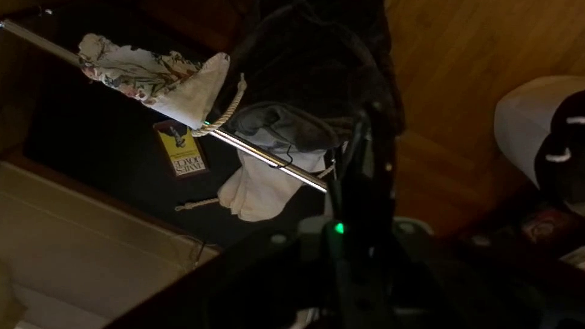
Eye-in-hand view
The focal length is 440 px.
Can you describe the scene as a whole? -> The view looks down on a dark surface where fabric items, some with rope attached, lie near a shiny metal rod, along with a small yellow and dark item with printing on it. A wooden floor shows on the right, with a rounded white and black object at its edge. A dark, out-of-focus shape with a small green light fills much of the bottom of the picture.
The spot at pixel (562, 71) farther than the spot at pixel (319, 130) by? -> Something like 74.4 centimetres.
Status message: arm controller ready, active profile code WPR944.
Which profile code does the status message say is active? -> WPR944
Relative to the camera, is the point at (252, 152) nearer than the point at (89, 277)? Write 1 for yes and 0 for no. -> 1
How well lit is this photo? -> It is dimly lit, with large parts in deep shadow.
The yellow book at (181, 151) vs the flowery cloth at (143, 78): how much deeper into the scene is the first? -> 47.6 centimetres farther.
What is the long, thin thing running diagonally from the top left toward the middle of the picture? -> It is a shiny metal rod.
